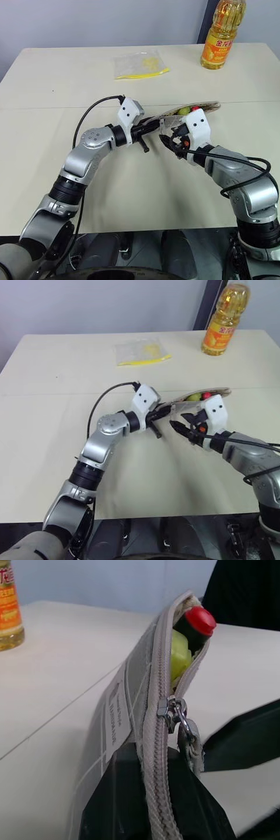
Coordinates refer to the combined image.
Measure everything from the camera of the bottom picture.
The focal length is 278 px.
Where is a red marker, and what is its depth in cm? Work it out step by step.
Pixel: (198, 623)
Endpoints: (183, 615), (207, 639)
Span in pixels = √((207 - 183)² + (639 - 615)²) = 34 px
True span ≈ 1.6 cm
Distance from the camera = focal length × true span / span in pixels = 278 × 1.6 / 34 = 13.1 cm
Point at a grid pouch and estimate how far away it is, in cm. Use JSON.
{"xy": [128, 688], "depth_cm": 12.1}
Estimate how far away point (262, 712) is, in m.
0.133
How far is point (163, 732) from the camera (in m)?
0.075
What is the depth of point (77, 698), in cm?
32.9
